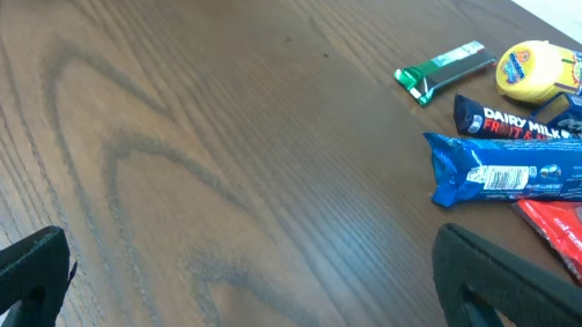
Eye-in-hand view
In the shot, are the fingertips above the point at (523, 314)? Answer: Yes
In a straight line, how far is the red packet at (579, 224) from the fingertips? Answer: About 0.278 metres
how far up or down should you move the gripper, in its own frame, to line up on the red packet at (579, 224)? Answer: 0.100 metres down
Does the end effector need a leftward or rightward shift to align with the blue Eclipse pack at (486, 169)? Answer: Right
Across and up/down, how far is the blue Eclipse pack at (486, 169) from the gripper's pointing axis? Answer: 0.160 metres to the right, then 0.063 metres down
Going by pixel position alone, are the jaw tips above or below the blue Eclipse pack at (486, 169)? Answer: Below
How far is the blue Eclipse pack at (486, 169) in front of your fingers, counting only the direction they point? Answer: About 0.141 metres
